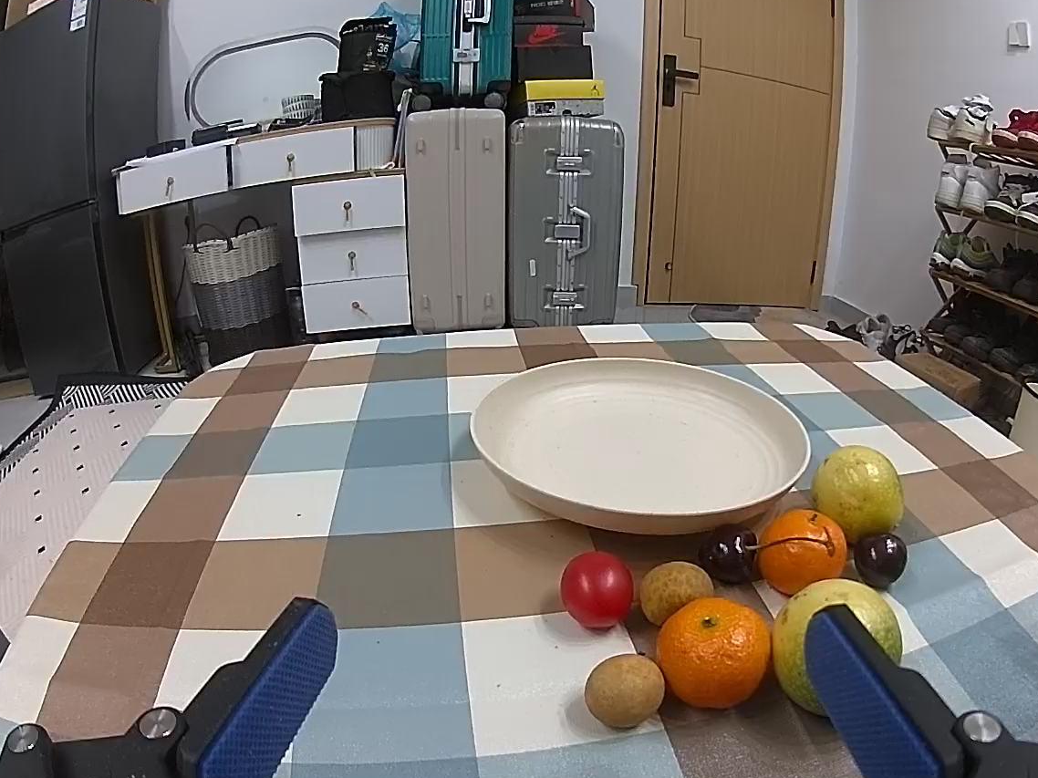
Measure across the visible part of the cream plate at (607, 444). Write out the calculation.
Actual size ≈ 22.5 cm
Opposite edges: (477, 446), (809, 446)
Size in pixels = 809 - 477 = 332 px
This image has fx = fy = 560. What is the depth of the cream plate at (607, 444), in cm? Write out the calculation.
Distance = focal length * actual size / size in pixels = 560 * 22.5 / 332 = 38.0 cm
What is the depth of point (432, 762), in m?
0.189
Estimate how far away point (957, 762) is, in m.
0.053
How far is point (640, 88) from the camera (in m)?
2.094
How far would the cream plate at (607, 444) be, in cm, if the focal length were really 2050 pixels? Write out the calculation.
Distance = focal length * actual size / size in pixels = 2050 * 22.5 / 332 = 138.9 cm
